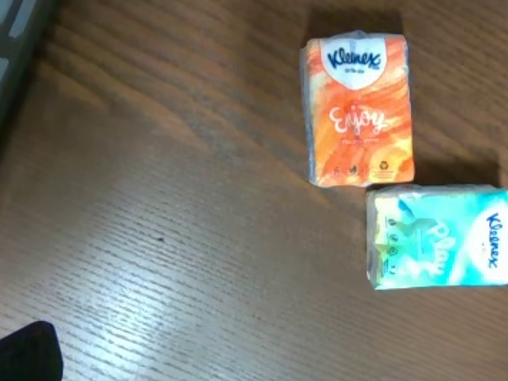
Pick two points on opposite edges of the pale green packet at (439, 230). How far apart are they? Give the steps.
Real span: about 5.1 cm
Edge pixels: (439, 187), (439, 286)
Apparent span = 286 - 187 = 99 px
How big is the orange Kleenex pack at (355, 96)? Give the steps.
Real span: about 7.6 cm
Edge pixels: (352, 33), (361, 186)
Apparent span = sqrt((361 - 352)^2 + (186 - 33)^2) = 153 px
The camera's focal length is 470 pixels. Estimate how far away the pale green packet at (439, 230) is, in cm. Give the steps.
Distance = focal length * real span / apparent span = 470 * 5.1 / 99 = 24.2 cm
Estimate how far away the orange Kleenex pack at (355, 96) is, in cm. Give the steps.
Distance = focal length * real span / apparent span = 470 * 7.6 / 153 = 23.3 cm
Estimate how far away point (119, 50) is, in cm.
24.6
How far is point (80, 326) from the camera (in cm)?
25.8
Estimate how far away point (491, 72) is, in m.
0.264
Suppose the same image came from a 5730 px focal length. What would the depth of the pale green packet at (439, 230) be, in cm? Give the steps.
Distance = focal length * real span / apparent span = 5730 * 5.1 / 99 = 295.2 cm
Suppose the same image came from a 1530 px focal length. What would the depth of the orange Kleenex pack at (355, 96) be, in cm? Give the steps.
Distance = focal length * real span / apparent span = 1530 * 7.6 / 153 = 76.0 cm
